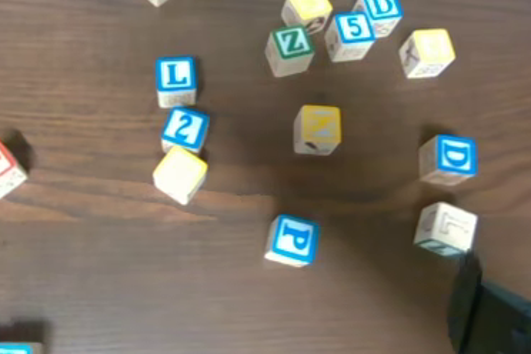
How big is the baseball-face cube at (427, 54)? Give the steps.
Physical size ≈ 4.0 cm
Opposite edges: (425, 31), (429, 76)
Size in the image = √((429 − 425)² + (76 − 31)²) = 45 px
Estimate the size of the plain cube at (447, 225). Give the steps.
Physical size ≈ 3.6 cm
Opposite edges: (438, 252), (453, 208)
Size in the image = √((453 − 438)² + (252 − 208)²) = 46 px
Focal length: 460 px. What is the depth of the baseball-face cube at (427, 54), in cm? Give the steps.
Distance = focal length × physical size / size in the image = 460 × 4.0 / 45 = 40.9 cm
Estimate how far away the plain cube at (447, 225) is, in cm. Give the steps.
Distance = focal length × physical size / size in the image = 460 × 3.6 / 46 = 36.0 cm
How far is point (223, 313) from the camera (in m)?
0.342
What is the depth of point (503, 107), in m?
0.413
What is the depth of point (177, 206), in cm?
36.6
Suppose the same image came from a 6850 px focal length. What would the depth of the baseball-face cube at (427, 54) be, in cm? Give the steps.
Distance = focal length × physical size / size in the image = 6850 × 4.0 / 45 = 608.9 cm
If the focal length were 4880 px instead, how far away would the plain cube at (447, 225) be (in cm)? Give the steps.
Distance = focal length × physical size / size in the image = 4880 × 3.6 / 46 = 381.9 cm
